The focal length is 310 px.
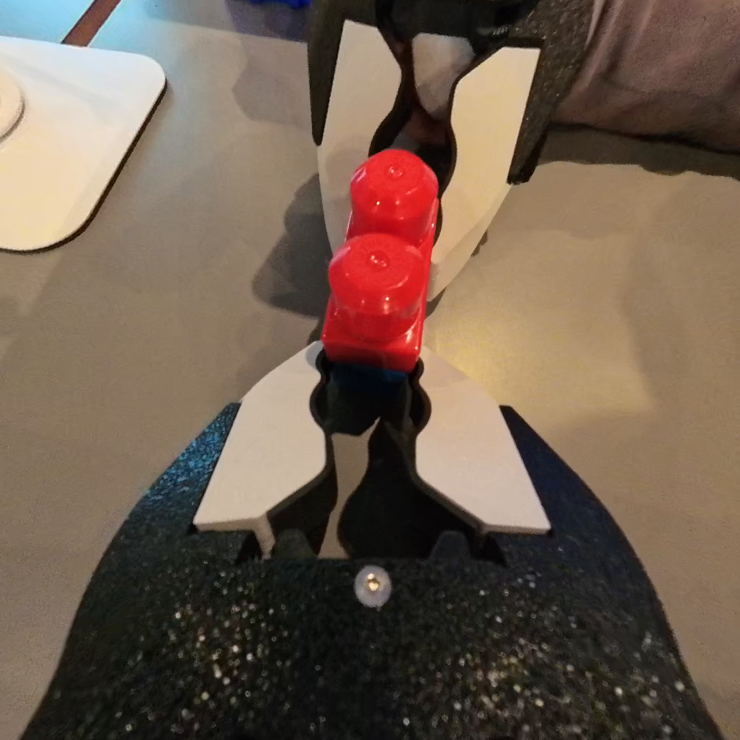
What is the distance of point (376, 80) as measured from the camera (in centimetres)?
11.9

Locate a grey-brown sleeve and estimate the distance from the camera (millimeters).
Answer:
(660, 72), 172 millimeters

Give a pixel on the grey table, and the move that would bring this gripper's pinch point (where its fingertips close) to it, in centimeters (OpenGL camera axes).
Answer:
(160, 360), offset (-10.3, -0.4, -0.8)

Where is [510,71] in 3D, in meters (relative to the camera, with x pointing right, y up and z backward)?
(0.050, 0.106, -0.110)

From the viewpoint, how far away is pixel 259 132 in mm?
204

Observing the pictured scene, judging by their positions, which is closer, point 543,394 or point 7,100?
point 543,394

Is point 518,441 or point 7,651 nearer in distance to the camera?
point 518,441

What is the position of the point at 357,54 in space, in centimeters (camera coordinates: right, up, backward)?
(-0.5, 12.0, -11.8)

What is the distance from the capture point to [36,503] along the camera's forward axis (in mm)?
131

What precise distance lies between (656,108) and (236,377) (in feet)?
0.955

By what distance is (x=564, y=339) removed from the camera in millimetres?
161

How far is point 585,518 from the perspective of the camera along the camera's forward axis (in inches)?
2.51

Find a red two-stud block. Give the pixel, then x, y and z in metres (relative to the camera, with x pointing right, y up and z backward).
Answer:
(380,208), at (0.003, 0.046, -0.090)

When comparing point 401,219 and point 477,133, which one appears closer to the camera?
point 401,219

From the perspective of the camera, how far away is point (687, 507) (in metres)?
0.136

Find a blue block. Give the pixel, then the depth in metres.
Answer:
[368,378], 0.124 metres

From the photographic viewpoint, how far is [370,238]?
84 millimetres

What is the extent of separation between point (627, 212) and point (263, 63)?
269mm

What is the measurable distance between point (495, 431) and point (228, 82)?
0.949ft

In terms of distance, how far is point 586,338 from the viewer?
0.161 metres

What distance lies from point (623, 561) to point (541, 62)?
152 mm
